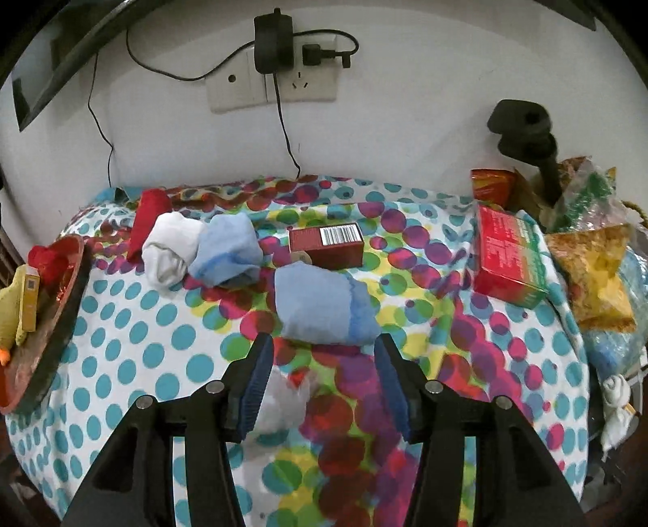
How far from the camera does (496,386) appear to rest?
13.8cm

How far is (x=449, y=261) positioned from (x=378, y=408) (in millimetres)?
154

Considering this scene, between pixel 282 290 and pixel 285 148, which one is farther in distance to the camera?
pixel 285 148

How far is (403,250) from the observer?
0.233 metres

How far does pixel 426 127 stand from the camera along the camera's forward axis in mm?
247

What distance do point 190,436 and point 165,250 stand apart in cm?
19.6

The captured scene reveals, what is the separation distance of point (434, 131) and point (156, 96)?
395mm

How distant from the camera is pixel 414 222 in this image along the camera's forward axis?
24.8 cm

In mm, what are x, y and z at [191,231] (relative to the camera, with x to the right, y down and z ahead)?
(-132, -44, 222)

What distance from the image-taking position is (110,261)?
0.812 feet

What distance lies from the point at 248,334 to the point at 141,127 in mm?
388

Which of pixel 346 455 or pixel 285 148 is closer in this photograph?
pixel 346 455

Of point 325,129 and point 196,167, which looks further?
point 196,167

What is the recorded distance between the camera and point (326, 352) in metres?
0.170

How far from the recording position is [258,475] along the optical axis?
4.45 inches

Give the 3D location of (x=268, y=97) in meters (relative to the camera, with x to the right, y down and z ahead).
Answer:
(-0.068, -0.216, 0.244)

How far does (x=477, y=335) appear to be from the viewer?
0.169 meters
